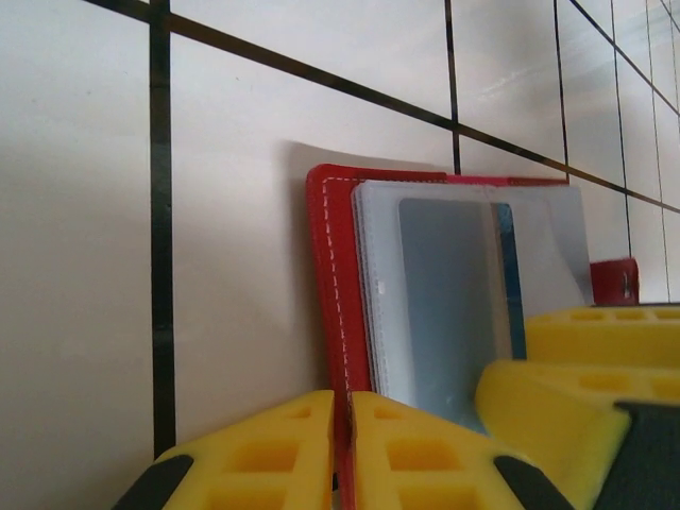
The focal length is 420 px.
line length the red card holder at (326, 276) to the table at (86, 267): 4.6 centimeters
deeper of the red card holder at (326, 276) and the table at (86, 267): The red card holder
sensor-to-surface at (196, 461) distance: 6.2 centimeters
more distant: the surface at (551, 269) or the surface at (223, 274): The surface at (551, 269)
the surface at (396, 253) z-depth: 10.3 centimeters
the surface at (252, 431) depth value: 7.1 centimeters
the surface at (323, 264) depth value: 9.2 centimeters
